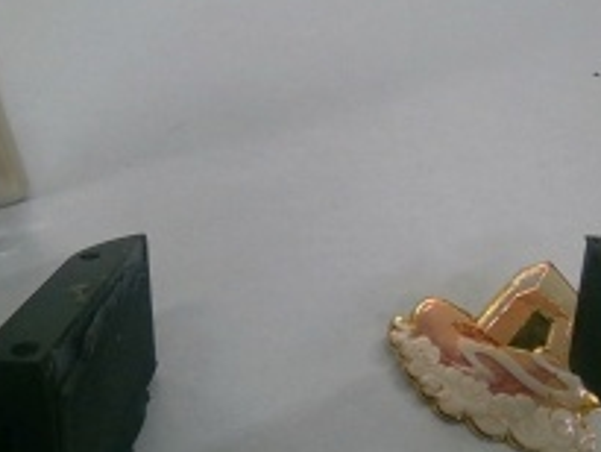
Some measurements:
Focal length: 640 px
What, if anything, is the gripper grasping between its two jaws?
Nothing is being grasped
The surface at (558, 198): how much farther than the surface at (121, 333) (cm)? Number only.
6.4
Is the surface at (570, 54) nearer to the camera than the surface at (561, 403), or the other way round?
surface at (561, 403)
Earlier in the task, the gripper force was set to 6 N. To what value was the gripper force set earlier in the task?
6 N
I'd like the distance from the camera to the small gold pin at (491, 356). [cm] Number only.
10.7
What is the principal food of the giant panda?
The giant panda feeds principally on bamboo.
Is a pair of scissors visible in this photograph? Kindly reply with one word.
No
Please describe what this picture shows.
Two dark gripper jaws are spread apart above a pale, plain surface, with a gold-edged ornament in pink, orange and white at the lower right.
